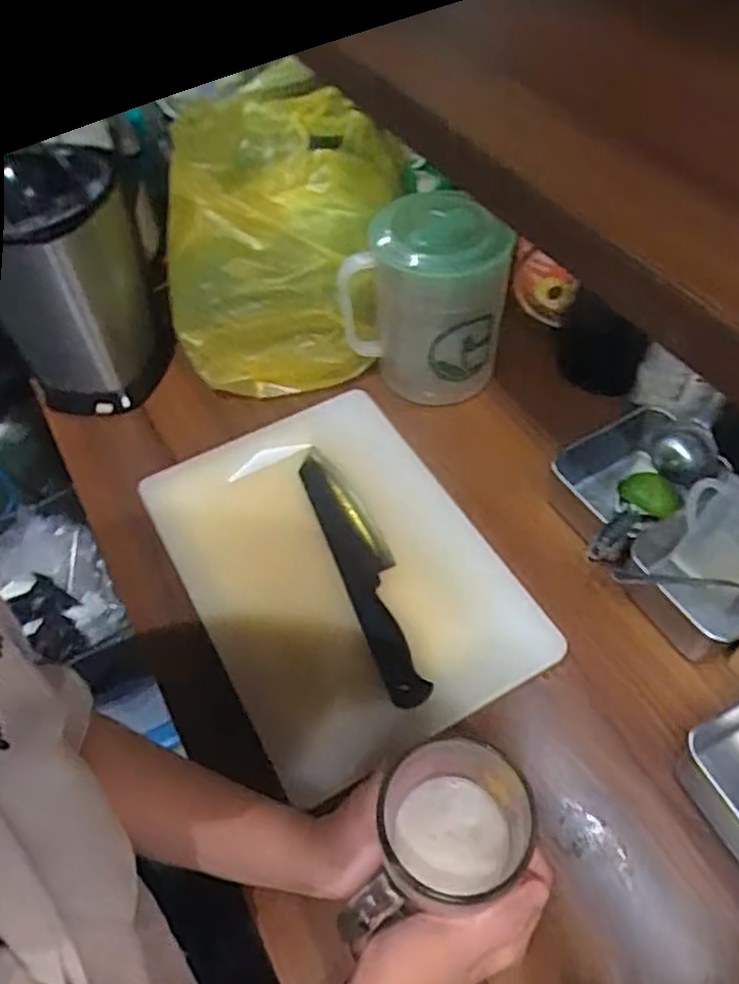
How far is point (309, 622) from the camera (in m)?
0.63
